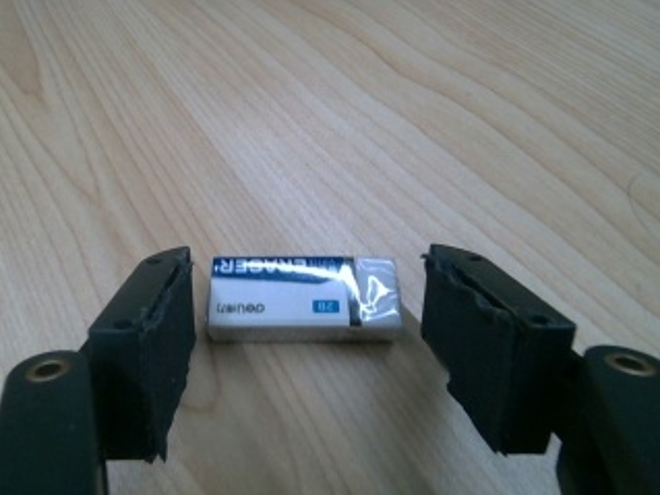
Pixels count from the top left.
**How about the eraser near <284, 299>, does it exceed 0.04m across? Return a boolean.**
False

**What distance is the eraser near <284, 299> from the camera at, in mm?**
103mm

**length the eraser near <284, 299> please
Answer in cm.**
4.2cm

